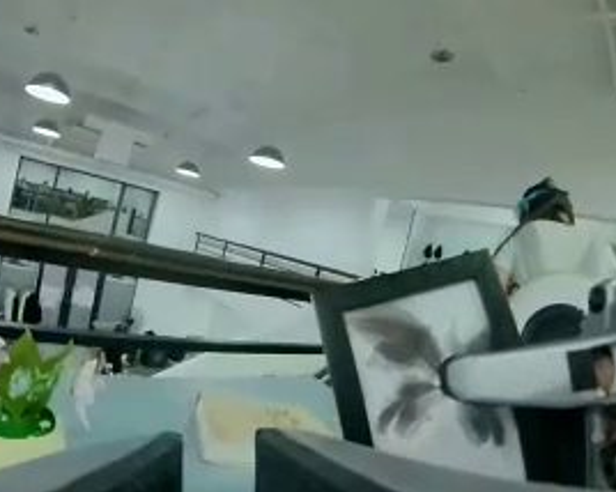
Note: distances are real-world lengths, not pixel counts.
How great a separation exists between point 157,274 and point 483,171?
4.816 m

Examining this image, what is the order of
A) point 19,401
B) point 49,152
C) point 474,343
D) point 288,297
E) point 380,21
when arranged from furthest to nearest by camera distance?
1. point 49,152
2. point 380,21
3. point 288,297
4. point 19,401
5. point 474,343

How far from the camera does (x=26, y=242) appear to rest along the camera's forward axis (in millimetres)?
510

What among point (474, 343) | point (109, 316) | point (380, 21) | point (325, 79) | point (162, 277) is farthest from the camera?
point (109, 316)

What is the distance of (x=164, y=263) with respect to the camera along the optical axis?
28.63 inches

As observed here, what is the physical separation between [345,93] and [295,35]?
1154 millimetres

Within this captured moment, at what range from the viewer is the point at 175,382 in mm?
656

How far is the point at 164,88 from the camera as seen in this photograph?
4.454m

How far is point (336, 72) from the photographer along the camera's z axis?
3.889 meters

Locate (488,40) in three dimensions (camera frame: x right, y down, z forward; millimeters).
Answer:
(1743, -1878, 2954)

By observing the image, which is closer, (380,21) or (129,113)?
(380,21)

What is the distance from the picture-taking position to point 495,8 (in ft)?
8.328

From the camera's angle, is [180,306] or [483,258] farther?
[180,306]

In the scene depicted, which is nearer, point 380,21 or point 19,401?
point 19,401

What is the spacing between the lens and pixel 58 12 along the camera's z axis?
265.0 cm

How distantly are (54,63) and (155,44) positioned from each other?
5.129ft

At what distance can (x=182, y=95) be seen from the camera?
4649 mm

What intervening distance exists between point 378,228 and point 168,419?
5.910 meters

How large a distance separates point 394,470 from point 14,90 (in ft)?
20.877

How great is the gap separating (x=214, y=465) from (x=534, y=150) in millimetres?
4731

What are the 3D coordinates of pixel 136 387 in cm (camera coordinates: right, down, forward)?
(-31.6, 27.3, 57.1)

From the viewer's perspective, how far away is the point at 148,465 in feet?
0.249

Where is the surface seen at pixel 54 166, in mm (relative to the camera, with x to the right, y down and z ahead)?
(-4381, -1490, 4980)
